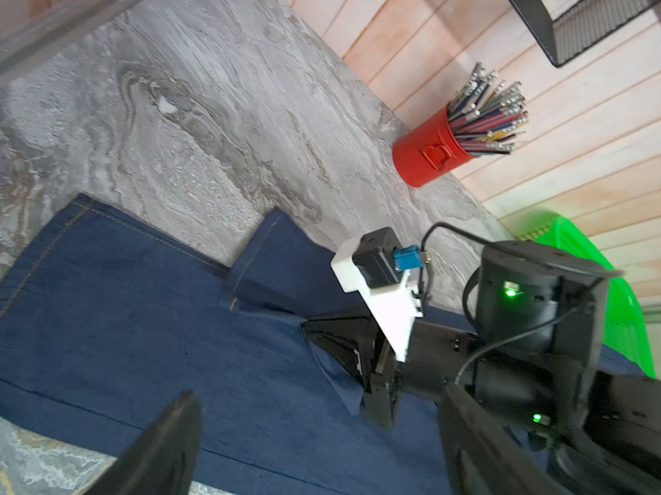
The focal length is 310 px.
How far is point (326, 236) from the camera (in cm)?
43.1
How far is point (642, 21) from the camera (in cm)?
41.4
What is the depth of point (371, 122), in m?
0.555
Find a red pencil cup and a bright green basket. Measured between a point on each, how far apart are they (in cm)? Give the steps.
Red pencil cup: pixel (427, 153), depth ≈ 50.0 cm
Bright green basket: pixel (561, 235), depth ≈ 64.3 cm
Difference across the image ≈ 34.7 cm
Depth difference = 64.3 - 50.0 = 14.3 cm
Total distance = √(difference across the image² + depth difference²) = √(34.7² + 14.3²) = 37.5 cm
